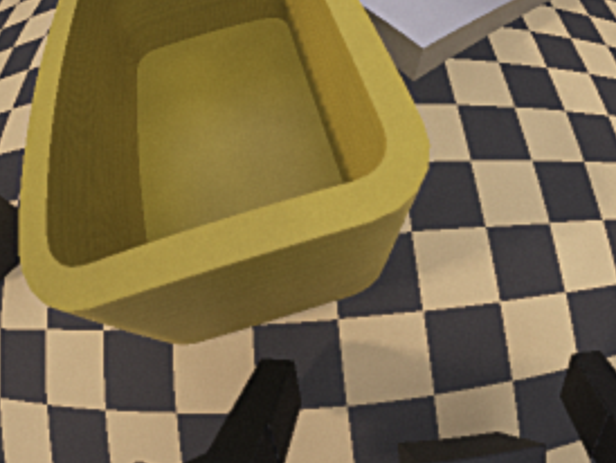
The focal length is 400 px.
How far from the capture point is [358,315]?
117mm

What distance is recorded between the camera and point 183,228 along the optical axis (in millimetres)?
127

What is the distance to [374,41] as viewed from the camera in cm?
7.9

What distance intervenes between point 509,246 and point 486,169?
0.098 ft

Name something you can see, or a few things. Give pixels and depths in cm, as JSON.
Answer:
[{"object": "bin", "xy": [214, 131], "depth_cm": 14.0}]

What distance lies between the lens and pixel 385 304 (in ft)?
0.387

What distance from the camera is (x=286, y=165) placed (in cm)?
13.3

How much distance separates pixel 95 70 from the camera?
0.351 ft

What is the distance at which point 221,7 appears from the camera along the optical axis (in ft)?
0.490

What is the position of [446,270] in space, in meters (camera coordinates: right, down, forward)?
(0.043, 0.012, 0.120)

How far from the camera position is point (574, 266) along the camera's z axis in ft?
0.386

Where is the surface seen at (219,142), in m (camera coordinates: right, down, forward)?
(-0.032, -0.031, 0.138)
